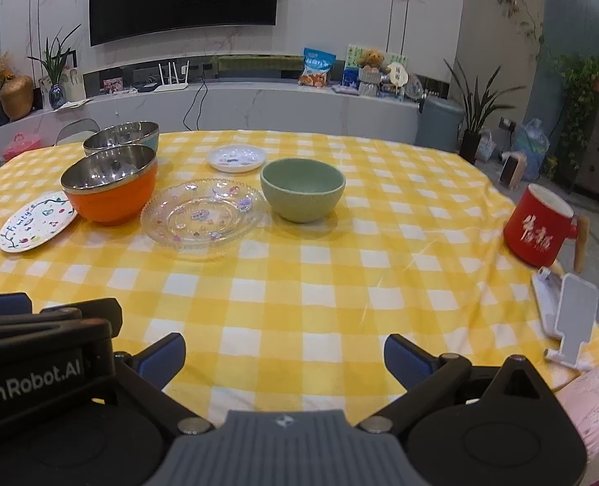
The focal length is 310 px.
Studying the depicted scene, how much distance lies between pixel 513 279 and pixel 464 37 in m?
1.911

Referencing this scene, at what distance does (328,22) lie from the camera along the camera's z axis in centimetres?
143.3

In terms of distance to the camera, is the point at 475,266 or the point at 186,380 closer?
the point at 186,380

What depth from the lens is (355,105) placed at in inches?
60.34

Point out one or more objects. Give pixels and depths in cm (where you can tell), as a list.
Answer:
- red mug [540, 231]: 29.0 cm
- white phone stand [569, 314]
- pink sleeve [598, 380]

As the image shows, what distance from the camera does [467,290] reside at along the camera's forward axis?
274 mm

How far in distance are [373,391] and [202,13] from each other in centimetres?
183.2

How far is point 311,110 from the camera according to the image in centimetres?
154.8

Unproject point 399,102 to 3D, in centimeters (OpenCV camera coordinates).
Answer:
(55.9, -79.1, 154.9)

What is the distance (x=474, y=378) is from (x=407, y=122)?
5.757 feet

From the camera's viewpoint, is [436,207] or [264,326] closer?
[264,326]

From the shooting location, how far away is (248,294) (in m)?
0.252

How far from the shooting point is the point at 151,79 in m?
1.539

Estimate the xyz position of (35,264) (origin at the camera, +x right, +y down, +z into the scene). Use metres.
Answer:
(-0.287, 0.019, 0.246)

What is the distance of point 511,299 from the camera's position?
0.268m

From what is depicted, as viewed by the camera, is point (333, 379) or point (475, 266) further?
point (475, 266)

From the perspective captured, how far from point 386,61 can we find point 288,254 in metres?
1.738

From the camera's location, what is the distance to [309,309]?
0.803 feet
